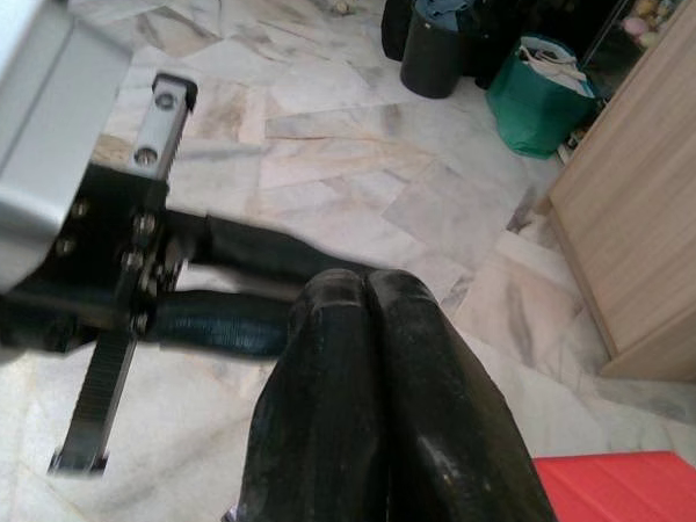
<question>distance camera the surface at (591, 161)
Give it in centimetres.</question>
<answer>122.3 centimetres</answer>
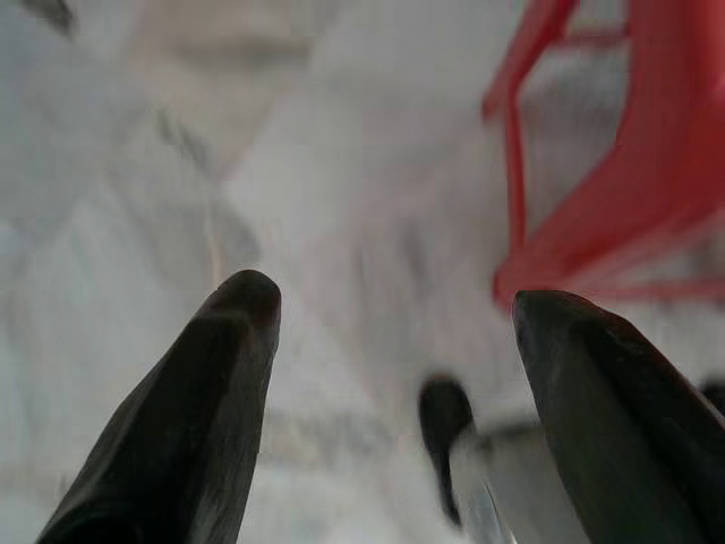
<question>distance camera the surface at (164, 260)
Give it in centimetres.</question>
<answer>71.5 centimetres</answer>
